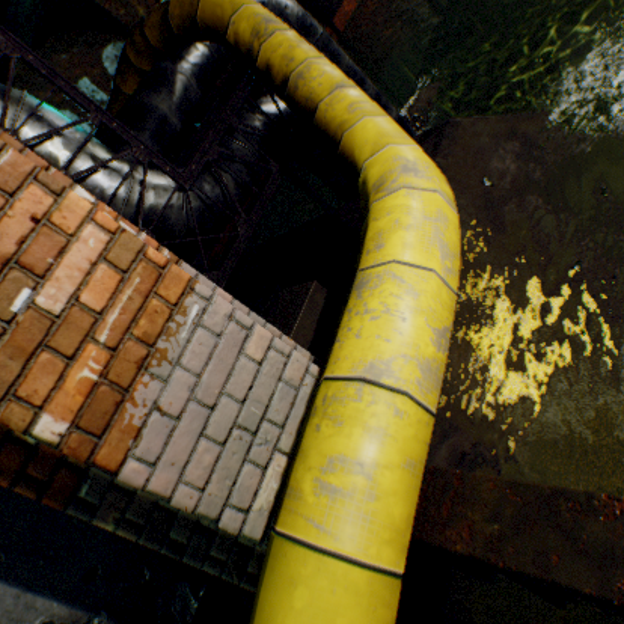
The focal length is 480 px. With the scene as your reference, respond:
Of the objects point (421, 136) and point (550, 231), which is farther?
point (421, 136)

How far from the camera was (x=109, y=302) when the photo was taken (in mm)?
1390

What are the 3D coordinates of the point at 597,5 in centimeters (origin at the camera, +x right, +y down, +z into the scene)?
(728, -793, 1330)

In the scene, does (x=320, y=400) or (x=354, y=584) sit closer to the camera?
(x=354, y=584)

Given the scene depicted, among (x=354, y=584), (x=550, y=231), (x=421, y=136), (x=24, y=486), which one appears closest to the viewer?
(x=354, y=584)

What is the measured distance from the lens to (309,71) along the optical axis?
11.0 ft

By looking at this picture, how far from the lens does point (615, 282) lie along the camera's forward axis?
7.61 feet

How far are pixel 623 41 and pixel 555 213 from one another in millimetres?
12334

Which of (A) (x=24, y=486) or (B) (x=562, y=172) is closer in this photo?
(A) (x=24, y=486)

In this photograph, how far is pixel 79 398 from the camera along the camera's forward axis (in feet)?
4.27

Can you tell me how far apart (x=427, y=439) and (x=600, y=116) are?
2.44 m

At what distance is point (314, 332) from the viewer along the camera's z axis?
8.52 feet

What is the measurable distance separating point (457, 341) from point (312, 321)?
75 centimetres

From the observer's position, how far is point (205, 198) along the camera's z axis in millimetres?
3705

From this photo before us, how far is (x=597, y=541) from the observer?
1.24 meters

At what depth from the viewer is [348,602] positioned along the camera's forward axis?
1.31 m

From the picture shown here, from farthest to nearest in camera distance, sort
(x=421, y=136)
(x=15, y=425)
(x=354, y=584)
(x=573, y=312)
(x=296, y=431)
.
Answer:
(x=421, y=136)
(x=573, y=312)
(x=296, y=431)
(x=354, y=584)
(x=15, y=425)

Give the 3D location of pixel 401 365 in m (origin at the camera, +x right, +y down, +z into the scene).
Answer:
(0.28, 0.17, 1.60)

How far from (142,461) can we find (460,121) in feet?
10.4

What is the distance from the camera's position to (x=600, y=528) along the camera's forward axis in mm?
1257

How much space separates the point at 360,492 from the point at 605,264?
1.73 meters

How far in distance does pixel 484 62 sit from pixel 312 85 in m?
14.9

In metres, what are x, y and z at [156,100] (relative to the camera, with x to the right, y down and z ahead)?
(-1.57, -2.11, 4.65)
